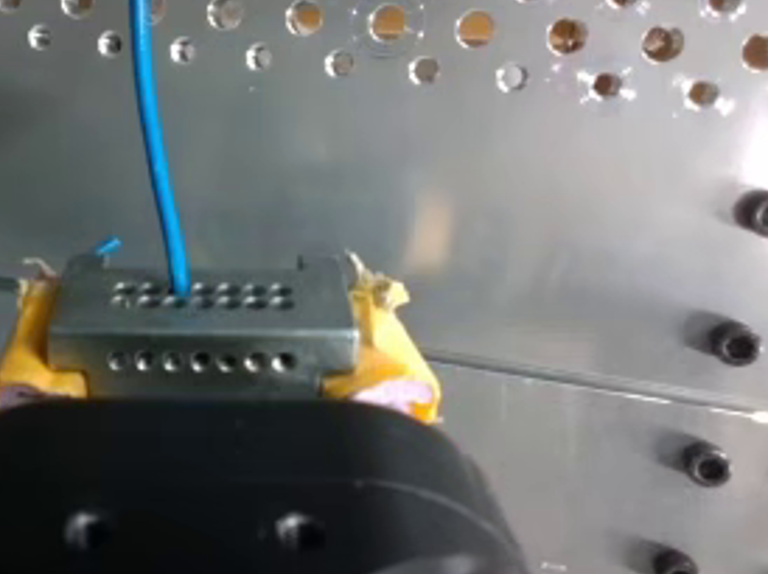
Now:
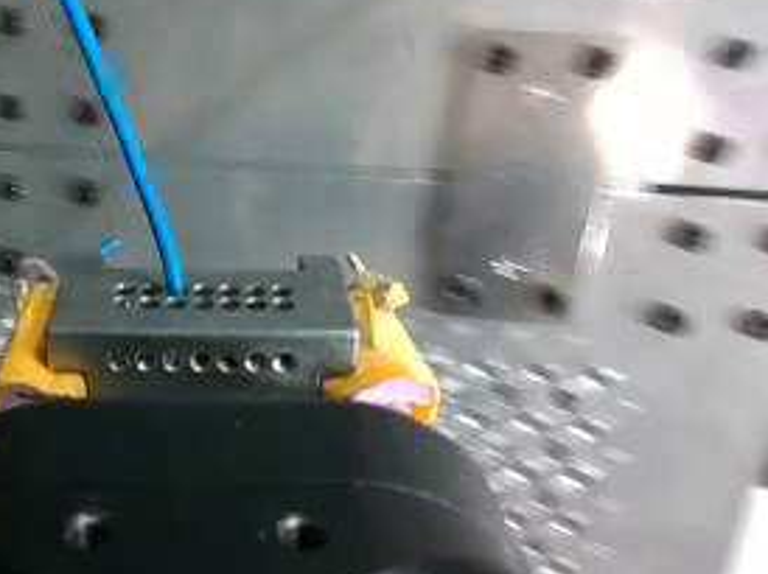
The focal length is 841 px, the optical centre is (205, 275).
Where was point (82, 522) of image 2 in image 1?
on the gripper
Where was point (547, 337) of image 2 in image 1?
out of view
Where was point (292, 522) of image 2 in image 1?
on the gripper
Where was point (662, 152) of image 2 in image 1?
out of view
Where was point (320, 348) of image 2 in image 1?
moved
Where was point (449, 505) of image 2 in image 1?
on the gripper
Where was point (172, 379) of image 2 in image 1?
moved
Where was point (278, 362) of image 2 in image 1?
moved
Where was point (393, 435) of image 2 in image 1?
on the gripper
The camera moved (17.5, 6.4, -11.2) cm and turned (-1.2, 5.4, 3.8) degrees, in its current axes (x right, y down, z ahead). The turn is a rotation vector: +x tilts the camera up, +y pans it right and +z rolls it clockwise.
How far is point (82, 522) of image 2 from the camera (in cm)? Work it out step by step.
In image 1: it moves with the camera, so can't triangulate
Depth ~ 7.6 cm
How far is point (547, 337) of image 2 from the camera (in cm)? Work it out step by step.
In image 1: out of view, so can't triangulate
Depth ~ 32.4 cm
